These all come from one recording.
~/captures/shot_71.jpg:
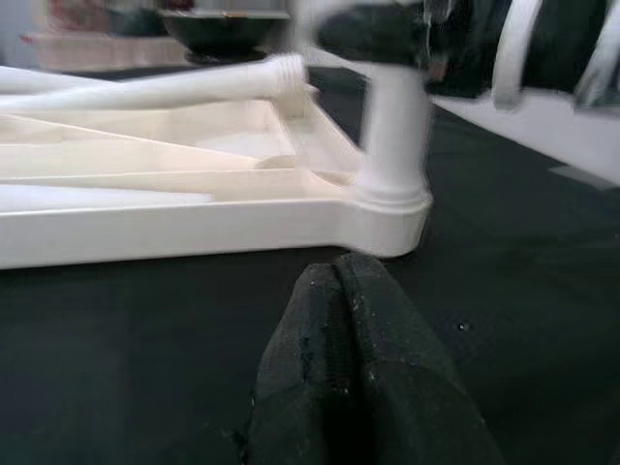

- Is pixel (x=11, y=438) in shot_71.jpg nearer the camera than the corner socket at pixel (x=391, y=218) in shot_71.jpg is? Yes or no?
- Yes.
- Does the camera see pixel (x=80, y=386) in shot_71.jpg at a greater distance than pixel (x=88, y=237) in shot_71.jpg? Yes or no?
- No.
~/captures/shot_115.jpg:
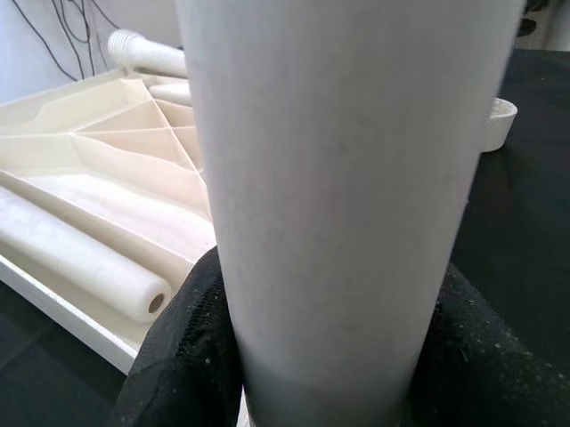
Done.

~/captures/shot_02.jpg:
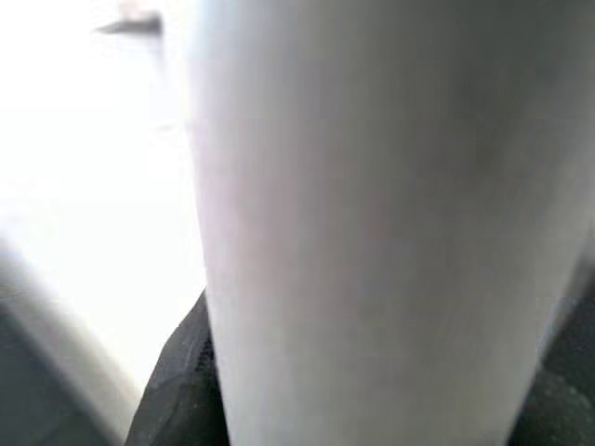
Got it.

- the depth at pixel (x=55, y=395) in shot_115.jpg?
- Estimated at 16.3 cm.
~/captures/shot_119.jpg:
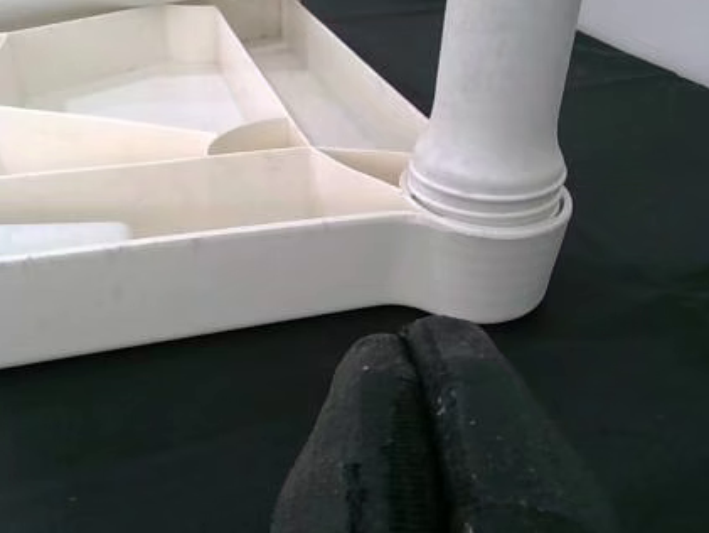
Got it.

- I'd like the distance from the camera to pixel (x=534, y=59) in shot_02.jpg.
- Around 4.1 cm.
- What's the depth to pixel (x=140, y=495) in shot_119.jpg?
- Somewhere near 16.7 cm.
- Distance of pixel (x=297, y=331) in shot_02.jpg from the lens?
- Looks like 5.4 cm.
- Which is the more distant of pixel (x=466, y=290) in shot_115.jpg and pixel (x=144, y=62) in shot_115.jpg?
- Pixel (x=144, y=62) in shot_115.jpg is further away.
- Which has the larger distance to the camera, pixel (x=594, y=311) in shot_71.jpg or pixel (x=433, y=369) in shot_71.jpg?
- Pixel (x=594, y=311) in shot_71.jpg is the farther one.
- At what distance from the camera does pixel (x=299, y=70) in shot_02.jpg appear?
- 4.2 cm from the camera.
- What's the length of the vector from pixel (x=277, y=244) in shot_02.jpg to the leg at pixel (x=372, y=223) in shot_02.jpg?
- It's about 1.3 cm.
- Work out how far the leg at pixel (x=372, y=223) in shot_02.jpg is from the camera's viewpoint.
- Depth: 4.6 cm.
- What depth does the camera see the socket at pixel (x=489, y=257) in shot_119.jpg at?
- It's 21.6 cm away.
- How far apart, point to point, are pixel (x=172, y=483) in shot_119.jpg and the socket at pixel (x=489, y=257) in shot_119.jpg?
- About 11.4 cm.
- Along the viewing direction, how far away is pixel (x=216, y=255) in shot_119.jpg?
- Maybe 19.9 cm.
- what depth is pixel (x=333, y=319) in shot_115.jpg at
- Looks like 5.1 cm.
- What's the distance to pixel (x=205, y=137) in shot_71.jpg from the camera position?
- About 42.6 cm.
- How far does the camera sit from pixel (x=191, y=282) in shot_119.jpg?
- Approximately 20.1 cm.
